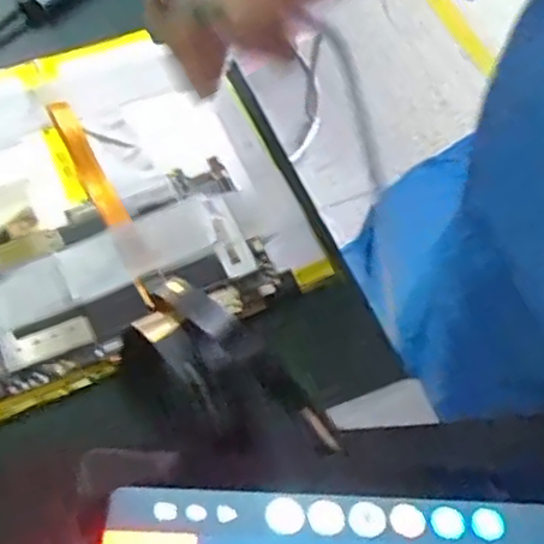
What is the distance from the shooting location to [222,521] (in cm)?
18.7

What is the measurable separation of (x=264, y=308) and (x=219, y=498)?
0.220ft

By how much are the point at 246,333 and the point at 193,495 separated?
5.9 cm

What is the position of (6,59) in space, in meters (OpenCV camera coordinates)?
(-0.102, -0.082, 0.280)

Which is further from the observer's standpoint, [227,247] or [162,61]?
[162,61]

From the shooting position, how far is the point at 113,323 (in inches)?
9.13

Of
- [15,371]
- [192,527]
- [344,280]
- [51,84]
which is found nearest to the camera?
[192,527]

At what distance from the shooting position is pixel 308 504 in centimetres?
19.0

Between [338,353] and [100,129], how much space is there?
116mm

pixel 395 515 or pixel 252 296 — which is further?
pixel 252 296

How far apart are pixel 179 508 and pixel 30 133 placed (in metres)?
0.142

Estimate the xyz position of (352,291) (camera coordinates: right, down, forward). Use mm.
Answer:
(26, 6, 245)

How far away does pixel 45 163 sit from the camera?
255 mm

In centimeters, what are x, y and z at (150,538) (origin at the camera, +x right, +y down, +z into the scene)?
(-2.9, 6.2, 18.4)

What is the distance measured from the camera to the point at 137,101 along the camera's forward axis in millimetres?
268

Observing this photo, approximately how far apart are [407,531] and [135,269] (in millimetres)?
110

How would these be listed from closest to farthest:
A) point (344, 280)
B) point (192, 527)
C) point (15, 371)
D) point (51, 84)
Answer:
point (192, 527)
point (15, 371)
point (344, 280)
point (51, 84)

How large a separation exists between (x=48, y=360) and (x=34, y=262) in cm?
3.3

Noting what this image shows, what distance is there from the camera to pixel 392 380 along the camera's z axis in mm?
237

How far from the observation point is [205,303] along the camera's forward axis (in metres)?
0.234

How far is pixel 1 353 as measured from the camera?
0.737 feet

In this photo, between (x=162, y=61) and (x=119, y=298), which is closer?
(x=119, y=298)

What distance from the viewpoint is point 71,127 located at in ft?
0.860
